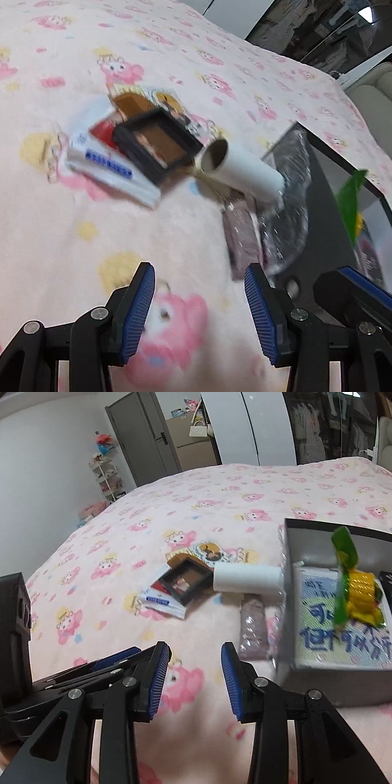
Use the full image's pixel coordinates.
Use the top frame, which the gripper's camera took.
Has the pink blanket at (6, 207) got more than 12 inches of space between it and the camera?
no
I'd like the distance from the camera to the spot at pixel (246, 71).
26.2 inches
Distance of the spot at pixel (94, 232) from camera < 4 inches?
no
Find the distance between the spot at pixel (240, 228) and the camera.
9.8 inches
